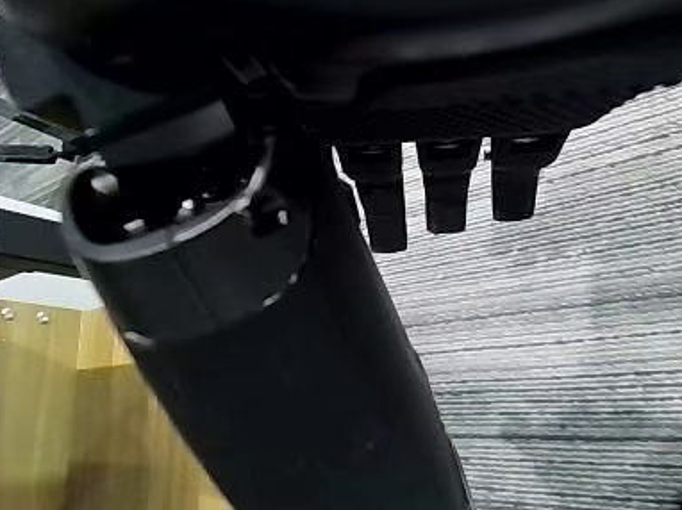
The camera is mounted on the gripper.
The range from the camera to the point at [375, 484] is 0.068 meters.
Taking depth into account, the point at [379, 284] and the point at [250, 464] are 0.027 meters apart.
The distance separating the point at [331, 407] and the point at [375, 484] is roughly 0.014 meters.
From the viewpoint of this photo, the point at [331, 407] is 0.062 meters away.
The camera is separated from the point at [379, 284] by 0.067 meters.
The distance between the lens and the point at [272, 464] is 0.064 meters.
